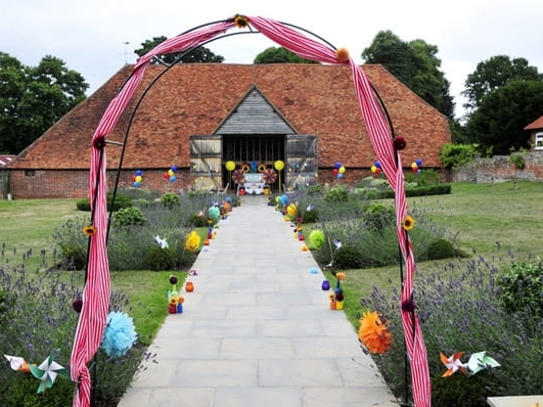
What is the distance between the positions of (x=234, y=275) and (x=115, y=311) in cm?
429

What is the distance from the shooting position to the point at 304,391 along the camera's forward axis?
453cm

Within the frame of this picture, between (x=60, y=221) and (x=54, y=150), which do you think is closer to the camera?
(x=60, y=221)

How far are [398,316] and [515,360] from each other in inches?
49.0

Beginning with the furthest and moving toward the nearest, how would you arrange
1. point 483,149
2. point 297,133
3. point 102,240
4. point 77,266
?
point 483,149 > point 297,133 > point 77,266 > point 102,240

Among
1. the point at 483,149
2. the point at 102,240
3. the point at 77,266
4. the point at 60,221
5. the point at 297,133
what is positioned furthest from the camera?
the point at 483,149

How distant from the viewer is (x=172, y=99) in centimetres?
3147

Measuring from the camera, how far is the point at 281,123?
28.5 m

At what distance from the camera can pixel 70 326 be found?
4.52m

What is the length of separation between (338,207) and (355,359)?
11.7 m

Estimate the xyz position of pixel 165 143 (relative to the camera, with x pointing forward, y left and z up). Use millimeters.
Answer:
(29640, 5839, 3284)

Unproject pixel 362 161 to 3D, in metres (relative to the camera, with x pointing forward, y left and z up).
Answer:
(29.64, -4.96, 2.31)

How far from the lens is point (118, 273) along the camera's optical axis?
9.59m

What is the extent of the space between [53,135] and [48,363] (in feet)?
93.7

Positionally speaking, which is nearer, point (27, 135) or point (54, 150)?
point (54, 150)

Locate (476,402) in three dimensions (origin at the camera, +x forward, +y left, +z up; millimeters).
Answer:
(3897, -1459, -1419)

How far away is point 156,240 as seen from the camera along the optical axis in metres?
10.1

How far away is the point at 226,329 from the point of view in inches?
247

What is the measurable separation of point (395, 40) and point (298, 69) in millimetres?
21120

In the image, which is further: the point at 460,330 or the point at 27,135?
the point at 27,135

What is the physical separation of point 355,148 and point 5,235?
20020 mm

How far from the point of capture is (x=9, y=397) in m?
3.73

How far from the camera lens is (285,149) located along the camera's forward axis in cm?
2838
